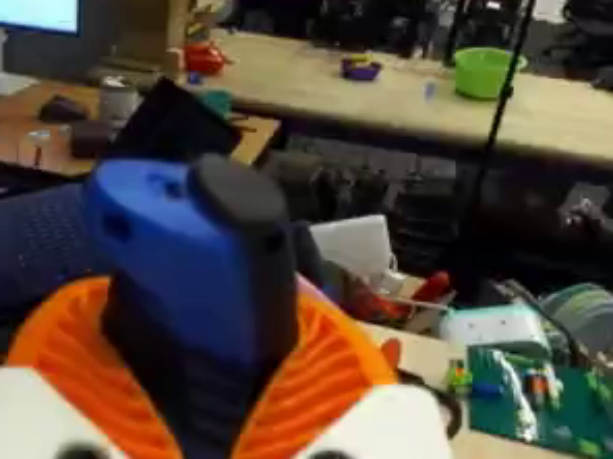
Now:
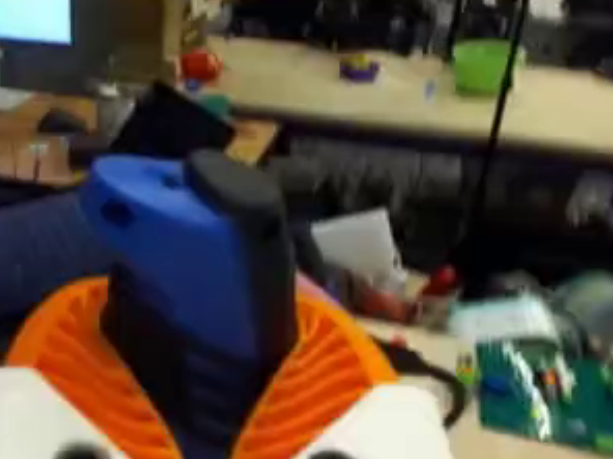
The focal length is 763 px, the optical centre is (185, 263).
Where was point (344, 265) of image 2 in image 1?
[341, 265]
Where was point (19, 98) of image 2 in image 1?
[22, 84]
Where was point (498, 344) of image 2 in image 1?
[488, 349]
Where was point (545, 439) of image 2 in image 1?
[532, 442]
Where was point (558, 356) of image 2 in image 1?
[546, 363]
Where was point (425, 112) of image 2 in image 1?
[424, 114]
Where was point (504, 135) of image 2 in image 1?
[500, 141]
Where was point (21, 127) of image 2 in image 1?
[23, 114]
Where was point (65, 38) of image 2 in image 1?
[70, 26]
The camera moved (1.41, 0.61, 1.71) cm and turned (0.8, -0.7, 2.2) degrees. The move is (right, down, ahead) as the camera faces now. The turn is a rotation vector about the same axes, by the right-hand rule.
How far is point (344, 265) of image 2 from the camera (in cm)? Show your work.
Match in image 1: (341, 265)
Lens distortion: small
With the camera's turn undone = (341, 265) rotated by (-0.8, 0.7, -2.2) degrees = (351, 269)
Parallax in x = 351 - 344 = 7 px, too small to triangulate
Depth ~ 116.3 cm
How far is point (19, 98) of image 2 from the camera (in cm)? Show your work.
Match in image 1: (22, 84)
Lens distortion: small
With the camera's turn undone = (22, 84) rotated by (-0.8, 0.7, -2.2) degrees = (26, 102)
Parallax in x = 26 - 19 = 7 px, too small to triangulate
Depth ~ 205.8 cm
